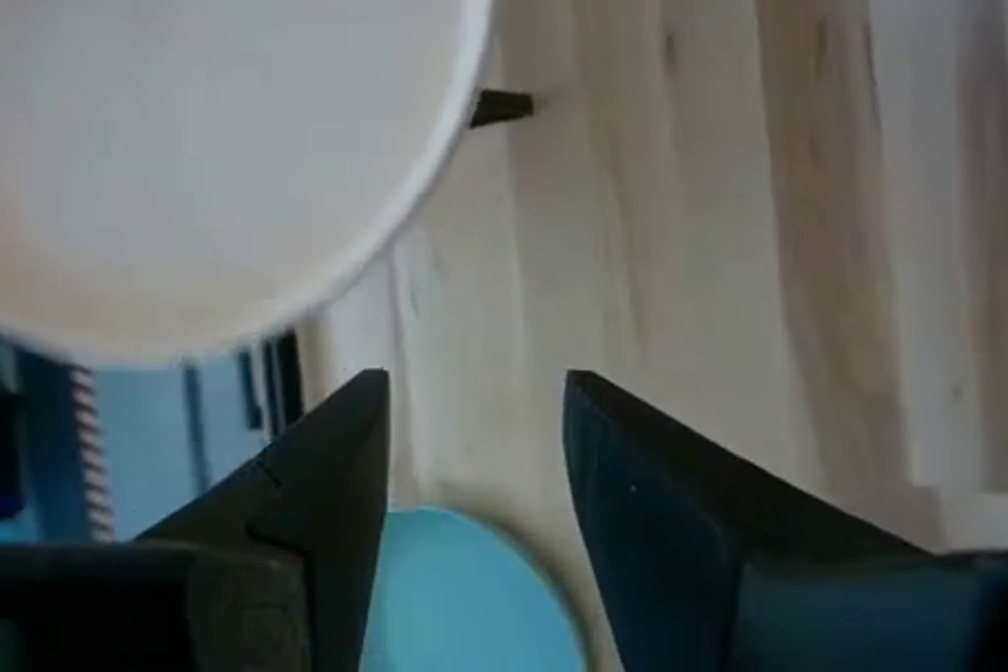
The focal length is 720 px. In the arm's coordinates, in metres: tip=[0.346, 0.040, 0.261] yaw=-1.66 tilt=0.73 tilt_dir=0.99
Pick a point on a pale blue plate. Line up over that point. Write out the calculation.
Pale blue plate: pixel (468, 613)
Spot straight below the gripper: (816, 305)
Error right in the picture ≈ -0.192 m
Error up in the picture ≈ -0.200 m
Picture right, in the arm's axes = (cos(yaw), sin(yaw)) = (cos(-1.66), sin(-1.66)) = (-0.089, -0.996)
Picture up, in the arm's axes = (-sin(yaw), cos(yaw)) = (0.996, -0.089)
Move = error right × picture right + error up × picture up = -0.192 × (-0.089, -0.996) + (-0.200) × (0.996, -0.089) = (-0.182, 0.209) m
New position = tip + move = (0.346, 0.040) + (-0.182, 0.209) = (0.164, 0.249) m
Length of the move = √((-0.182)² + 0.209²) = 0.277 m
Lined up to begin with (within 0.02 m)? 0.277 ≥ 0.02, so no
